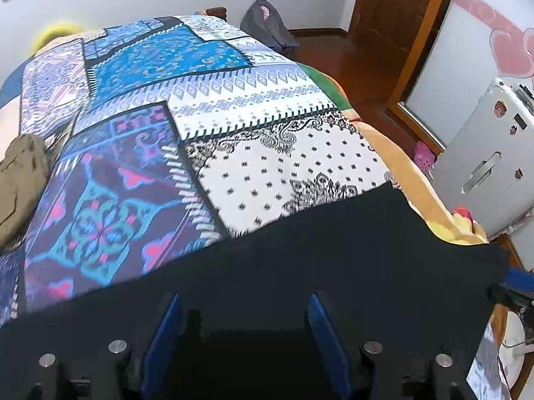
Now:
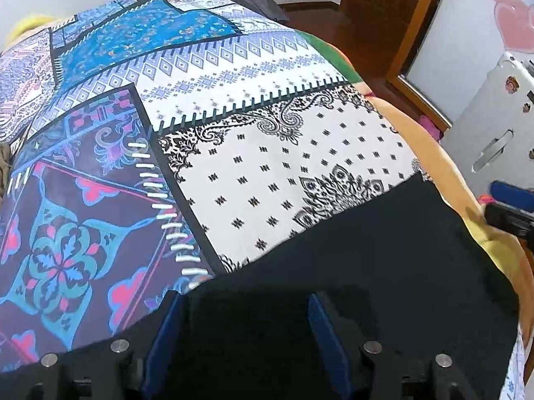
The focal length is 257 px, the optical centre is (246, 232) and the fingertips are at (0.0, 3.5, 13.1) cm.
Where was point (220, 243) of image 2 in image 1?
[228, 219]
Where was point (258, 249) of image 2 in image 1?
[255, 224]
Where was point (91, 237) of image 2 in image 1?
[130, 211]
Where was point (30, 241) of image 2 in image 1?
[75, 212]
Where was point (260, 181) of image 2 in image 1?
[260, 180]
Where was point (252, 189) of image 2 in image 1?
[254, 185]
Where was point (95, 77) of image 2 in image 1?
[133, 91]
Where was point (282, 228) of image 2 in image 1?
[273, 212]
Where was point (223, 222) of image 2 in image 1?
[231, 205]
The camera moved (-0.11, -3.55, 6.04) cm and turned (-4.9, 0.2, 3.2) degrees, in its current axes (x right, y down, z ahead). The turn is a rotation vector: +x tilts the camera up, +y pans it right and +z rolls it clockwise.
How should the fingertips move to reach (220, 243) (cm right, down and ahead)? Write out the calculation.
Same point in image 1: (228, 219)
Lens distortion: small
Without the rotation = (228, 219) rotated by (4.9, -0.2, -3.2) degrees = (226, 198)
Parallax in y = 198 − 243 = -45 px
Pixels from centre = 198 − 232 = -34 px
Depth = (focal length × move down − pixels from centre × move ahead) ÷ parallax = (257 × (-3.55) − (-34) × 6.04) ÷ (-45) = (-912.35 − (-205.36)) ÷ (-45) = -706.99 ÷ (-45) = 15.7 cm
Right of the camera = (x − centre x) × depth ÷ focal length = (220 − 246) × 15.7 ÷ 257 = -1.6 cm
Down from the camera = (y − centre y) × depth ÷ focal length = (243 − 232) × 15.7 ÷ 257 = 0.7 cm
From the fingertips = (right, down, depth) − fingertips = (-1.6, 0.7, 15.7) − (0.0, 3.5, 13.1) = (-1.6, -2.8, 2.6) cm
Between the fingers? no
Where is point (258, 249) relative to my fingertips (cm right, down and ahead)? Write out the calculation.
Same point in image 1: (255, 224)
Lens distortion: small
Without the rotation = (255, 224) rotated by (4.9, -0.2, -3.2) degrees = (253, 201)
Parallax in y = 201 − 249 = -48 px
Pixels from centre = 201 − 232 = -31 px
Depth = (focal length × move down − pixels from centre × move ahead) ÷ parallax = (257 × (-3.55) − (-31) × 6.04) ÷ (-48) = (-912.35 − (-187.24)) ÷ (-48) = -725.11 ÷ (-48) = 15.1 cm
Right of the camera = (x − centre x) × depth ÷ focal length = (258 − 246) × 15.1 ÷ 257 = 0.7 cm
Down from the camera = (y − centre y) × depth ÷ focal length = (249 − 232) × 15.1 ÷ 257 = 1.0 cm
From the fingertips = (right, down, depth) − fingertips = (0.7, 1.0, 15.1) − (0.0, 3.5, 13.1) = (0.7, -2.5, 2.0) cm
Between the fingers? no
